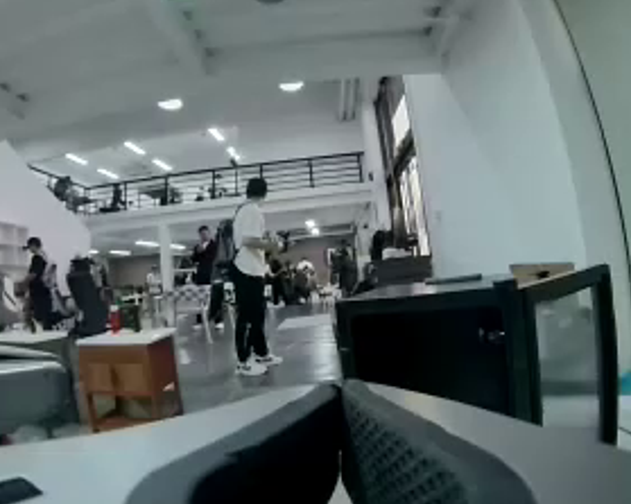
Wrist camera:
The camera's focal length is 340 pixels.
please estimate depth for the spot at (353, 175)
(Unit: m) Answer: 4.64 m
Between the spot at (498, 21) and the spot at (496, 236), what's closest to the camera? Answer: the spot at (498, 21)
Compute the depth of the spot at (399, 71) in camera coordinates. (Unit: m) Answer: 2.71 m
How far off is the spot at (430, 1) from whoever took this picture, in m? Answer: 2.16 m
Tell me the distance from the viewpoint to the spot at (231, 25). (Unit: m) Answer: 2.31 m
